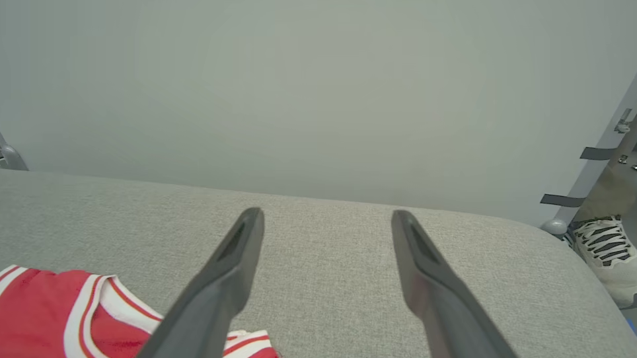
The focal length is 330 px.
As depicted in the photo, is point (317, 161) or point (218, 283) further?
point (317, 161)

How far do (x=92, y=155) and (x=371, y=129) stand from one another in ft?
1.96

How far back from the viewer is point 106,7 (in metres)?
0.49

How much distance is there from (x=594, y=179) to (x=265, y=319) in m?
0.55

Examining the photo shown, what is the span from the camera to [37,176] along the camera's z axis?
433mm

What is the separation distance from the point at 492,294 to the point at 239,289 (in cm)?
28.6

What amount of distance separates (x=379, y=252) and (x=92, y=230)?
0.30 m

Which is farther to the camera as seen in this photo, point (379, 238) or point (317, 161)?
point (317, 161)

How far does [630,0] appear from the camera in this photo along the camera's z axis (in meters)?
0.37

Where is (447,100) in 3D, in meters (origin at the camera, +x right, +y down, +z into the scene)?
(0.188, -0.114, 0.478)

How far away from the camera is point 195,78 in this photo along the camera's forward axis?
53.5cm

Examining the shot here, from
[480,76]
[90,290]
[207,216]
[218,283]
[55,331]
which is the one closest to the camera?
[218,283]

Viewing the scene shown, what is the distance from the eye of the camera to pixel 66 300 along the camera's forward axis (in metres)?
0.25

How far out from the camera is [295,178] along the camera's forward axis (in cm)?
61.0

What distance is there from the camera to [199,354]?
61 millimetres

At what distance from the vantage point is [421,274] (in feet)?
0.26

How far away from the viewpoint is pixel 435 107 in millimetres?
487

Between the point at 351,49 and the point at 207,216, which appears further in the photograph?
the point at 351,49

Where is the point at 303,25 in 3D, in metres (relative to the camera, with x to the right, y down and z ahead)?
(-0.021, -0.214, 0.456)

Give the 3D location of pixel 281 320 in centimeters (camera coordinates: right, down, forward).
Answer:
(-3.0, 11.4, 25.6)

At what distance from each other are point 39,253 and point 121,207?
8.9 cm

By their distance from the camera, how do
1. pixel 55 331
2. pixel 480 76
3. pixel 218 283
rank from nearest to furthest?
pixel 218 283, pixel 55 331, pixel 480 76

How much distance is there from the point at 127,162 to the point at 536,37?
74.7 centimetres
